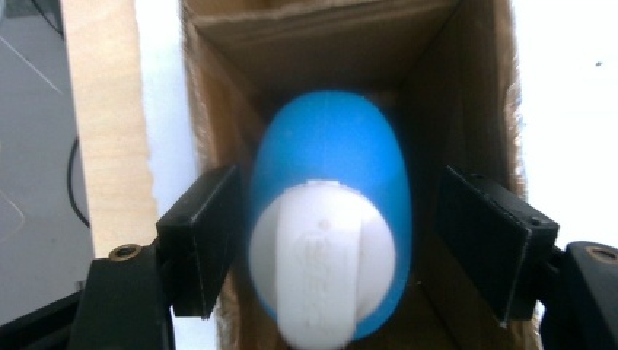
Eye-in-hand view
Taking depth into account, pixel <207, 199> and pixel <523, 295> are 0.075 meters apart.
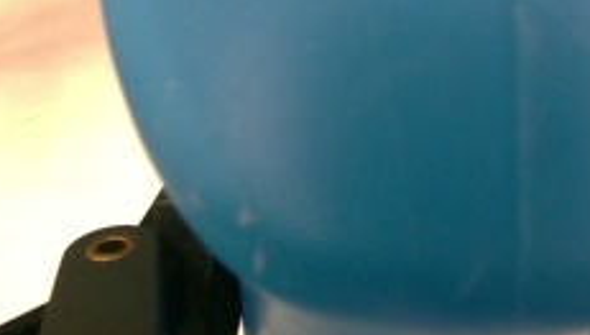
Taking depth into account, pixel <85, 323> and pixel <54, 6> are 0.454 meters apart.
